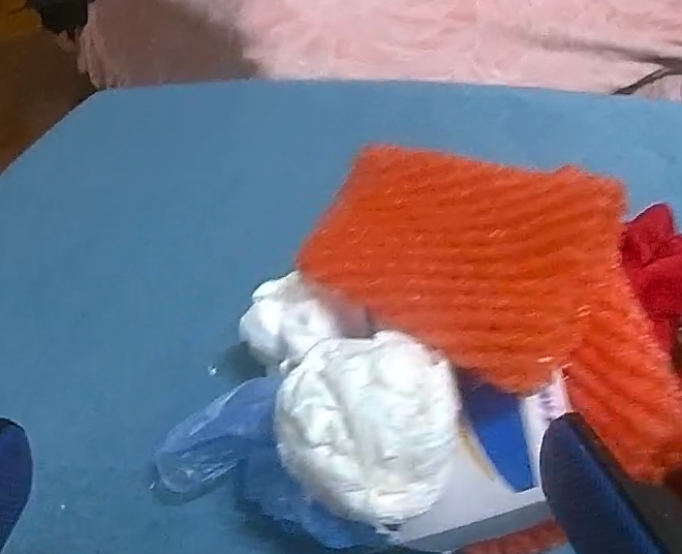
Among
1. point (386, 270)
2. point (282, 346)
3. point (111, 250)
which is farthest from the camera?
point (111, 250)

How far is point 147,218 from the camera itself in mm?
389

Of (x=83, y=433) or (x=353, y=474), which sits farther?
(x=83, y=433)

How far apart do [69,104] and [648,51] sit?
5.688ft

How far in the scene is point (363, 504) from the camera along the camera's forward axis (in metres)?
0.17

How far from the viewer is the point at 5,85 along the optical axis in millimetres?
2097

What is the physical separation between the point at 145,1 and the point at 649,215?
102.9 centimetres

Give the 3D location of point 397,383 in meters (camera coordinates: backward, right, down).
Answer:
(-0.179, 0.016, 0.030)

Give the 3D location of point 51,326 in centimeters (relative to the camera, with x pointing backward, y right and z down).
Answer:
(-31.3, -15.4, 2.8)

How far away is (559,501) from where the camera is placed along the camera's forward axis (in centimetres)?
10.7

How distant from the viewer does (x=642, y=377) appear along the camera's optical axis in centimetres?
18.2

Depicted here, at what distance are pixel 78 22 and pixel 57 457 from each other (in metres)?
1.75

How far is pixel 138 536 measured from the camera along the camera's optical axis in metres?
0.22

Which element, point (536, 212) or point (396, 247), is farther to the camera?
point (396, 247)

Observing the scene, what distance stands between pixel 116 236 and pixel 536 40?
0.58m

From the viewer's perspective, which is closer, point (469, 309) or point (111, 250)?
point (469, 309)

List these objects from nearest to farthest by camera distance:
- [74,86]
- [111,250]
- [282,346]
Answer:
[282,346] < [111,250] < [74,86]

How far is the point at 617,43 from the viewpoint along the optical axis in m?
0.76

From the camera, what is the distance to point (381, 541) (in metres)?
0.20

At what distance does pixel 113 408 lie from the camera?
27.0cm

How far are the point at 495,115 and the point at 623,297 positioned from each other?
1.016 ft

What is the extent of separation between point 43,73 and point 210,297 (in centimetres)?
223.3

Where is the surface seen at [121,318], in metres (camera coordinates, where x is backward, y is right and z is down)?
(-0.317, -0.114, 0.023)
